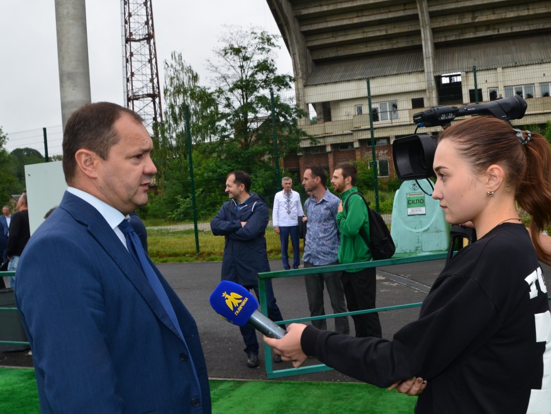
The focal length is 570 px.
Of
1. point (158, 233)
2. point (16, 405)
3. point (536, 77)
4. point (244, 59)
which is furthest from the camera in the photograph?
point (536, 77)

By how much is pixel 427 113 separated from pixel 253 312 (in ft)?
3.22

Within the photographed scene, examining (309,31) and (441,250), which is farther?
(309,31)

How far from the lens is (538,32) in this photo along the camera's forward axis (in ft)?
120

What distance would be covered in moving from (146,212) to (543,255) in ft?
44.7

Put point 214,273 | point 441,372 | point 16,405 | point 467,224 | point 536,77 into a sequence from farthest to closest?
point 536,77 > point 214,273 > point 16,405 > point 467,224 > point 441,372

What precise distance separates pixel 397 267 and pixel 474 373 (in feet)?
33.2

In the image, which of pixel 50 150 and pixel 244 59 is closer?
pixel 50 150

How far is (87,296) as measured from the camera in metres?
1.63

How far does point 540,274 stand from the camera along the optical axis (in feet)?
5.03

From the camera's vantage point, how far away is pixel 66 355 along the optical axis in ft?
5.17

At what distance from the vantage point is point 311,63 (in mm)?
40578

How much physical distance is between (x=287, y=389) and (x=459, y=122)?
420cm

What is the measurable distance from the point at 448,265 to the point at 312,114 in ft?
121

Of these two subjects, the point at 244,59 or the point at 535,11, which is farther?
the point at 535,11

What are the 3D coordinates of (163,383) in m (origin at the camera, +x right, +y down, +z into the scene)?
(-0.35, 0.55, 1.81)

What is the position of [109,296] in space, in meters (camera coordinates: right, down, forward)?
(-0.48, 0.26, 1.72)

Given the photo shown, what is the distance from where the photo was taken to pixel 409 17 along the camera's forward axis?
36.7 metres

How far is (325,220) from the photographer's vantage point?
6.61 m

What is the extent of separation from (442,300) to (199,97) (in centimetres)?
2507

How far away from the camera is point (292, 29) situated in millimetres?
37491

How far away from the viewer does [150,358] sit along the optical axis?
1782mm

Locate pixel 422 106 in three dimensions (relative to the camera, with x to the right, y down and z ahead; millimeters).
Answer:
(8749, -5933, 33454)
